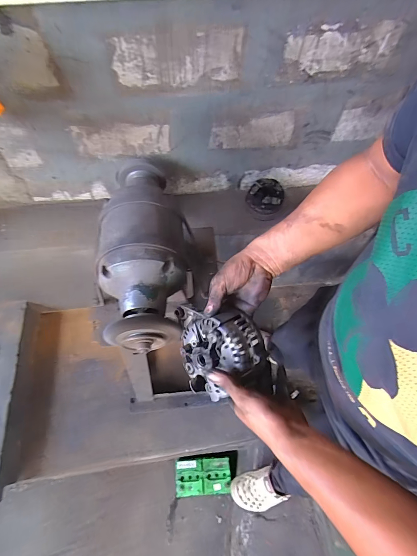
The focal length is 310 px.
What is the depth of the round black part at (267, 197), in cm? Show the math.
Opposite edges: (245, 196), (284, 196)
Actual span ≈ 14.0 cm
Span in pixels = 284 − 245 = 39 px
Depth = focal length × actual span / span in pixels = 310 × 14.0 / 39 = 111.3 cm
